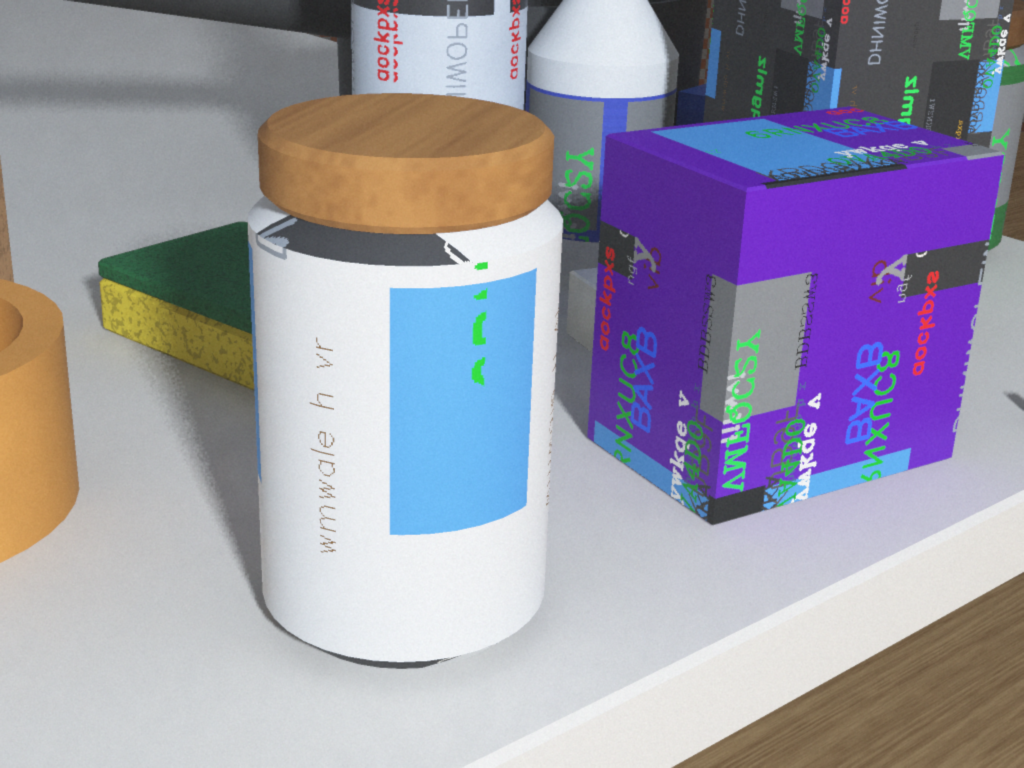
Q: How long is the jar at x=404, y=372 physically? Reply in plain English.
A: I'd put the jar at x=404, y=372 at 12.6cm.
Q: Any idea how wide the jar at x=404, y=372 is? Reply in plain English.
A: About 6.4cm.
Q: In the real world, how wide is the box at x=785, y=303? Reply in plain English.
A: 10.7cm, roughly.
Q: Depth reading at the jar at x=404, y=372? Reply in plain English.
A: It's roughly 28.5cm from the lens.
Q: Find the real distance, not the image one, between the jar at x=404, y=372 and the box at x=785, y=303. Reply in plain English.
A: It's about 12.5cm.
Q: Depth of the box at x=785, y=303 from the viewer? Reply in plain English.
A: Estimated at 36.8cm.
